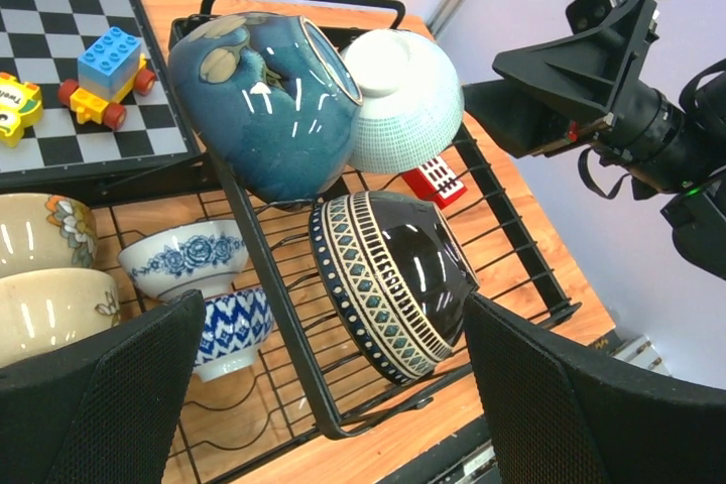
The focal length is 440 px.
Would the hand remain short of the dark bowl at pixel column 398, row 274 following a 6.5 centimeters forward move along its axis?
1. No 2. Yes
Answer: 1.
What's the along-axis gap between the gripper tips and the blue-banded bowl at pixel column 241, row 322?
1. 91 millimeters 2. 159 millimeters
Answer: 1.
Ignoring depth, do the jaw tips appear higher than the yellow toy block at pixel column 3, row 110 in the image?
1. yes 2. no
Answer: 2.
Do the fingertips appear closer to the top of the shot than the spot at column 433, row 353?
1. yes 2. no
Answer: 1.
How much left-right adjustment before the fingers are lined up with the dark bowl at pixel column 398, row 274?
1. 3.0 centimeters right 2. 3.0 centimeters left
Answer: 1.
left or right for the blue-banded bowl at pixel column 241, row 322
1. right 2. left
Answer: 2.
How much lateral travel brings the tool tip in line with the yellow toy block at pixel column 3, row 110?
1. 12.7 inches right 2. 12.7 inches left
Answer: 2.
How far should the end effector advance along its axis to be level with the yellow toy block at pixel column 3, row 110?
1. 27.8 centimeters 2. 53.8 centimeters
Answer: 1.
